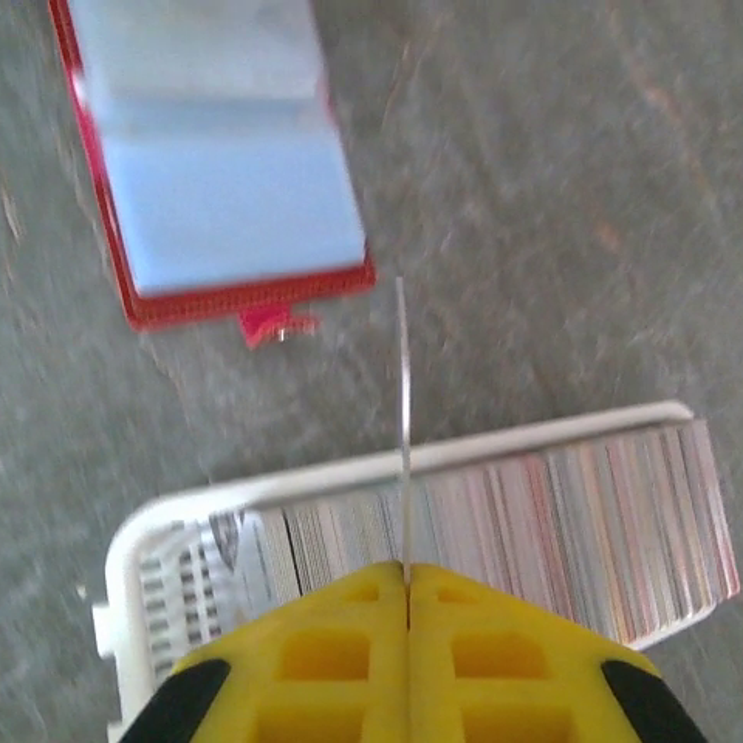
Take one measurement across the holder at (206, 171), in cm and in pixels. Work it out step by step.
Actual span ≈ 10.3 cm
Edges: (94, 187), (338, 128)
Span in the image = √((338 - 94)² + (187 - 128)²) = 251 px
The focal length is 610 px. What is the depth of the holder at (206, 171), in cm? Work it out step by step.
Distance from the camera = focal length × actual span / span in the image = 610 × 10.3 / 251 = 25.0 cm
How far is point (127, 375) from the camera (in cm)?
22.7
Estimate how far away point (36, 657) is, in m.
0.20
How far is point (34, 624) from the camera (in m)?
0.20
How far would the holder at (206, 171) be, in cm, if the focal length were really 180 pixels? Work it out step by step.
Distance from the camera = focal length × actual span / span in the image = 180 × 10.3 / 251 = 7.4 cm
